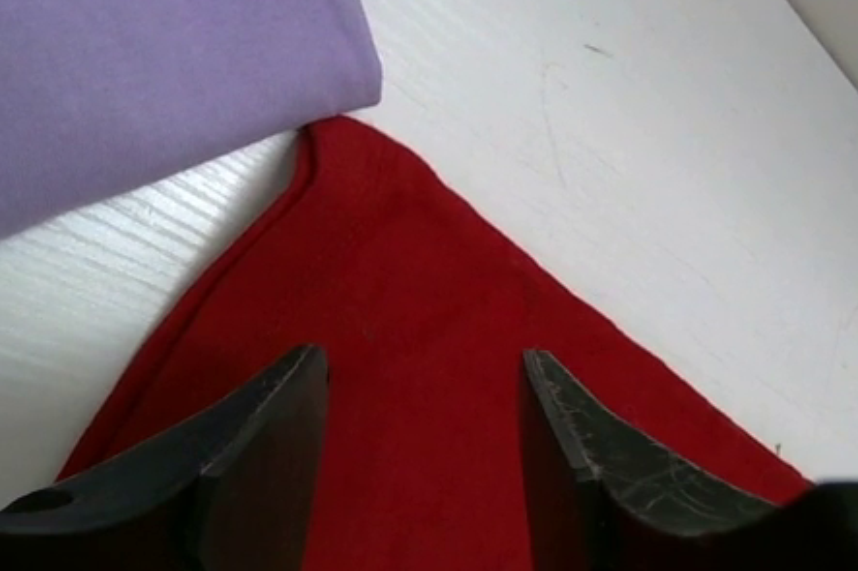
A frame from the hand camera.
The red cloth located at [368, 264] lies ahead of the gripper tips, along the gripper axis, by 2 inches.
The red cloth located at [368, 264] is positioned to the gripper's left.
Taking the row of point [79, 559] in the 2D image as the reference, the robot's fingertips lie above it.
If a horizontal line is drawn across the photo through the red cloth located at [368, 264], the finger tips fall below it.
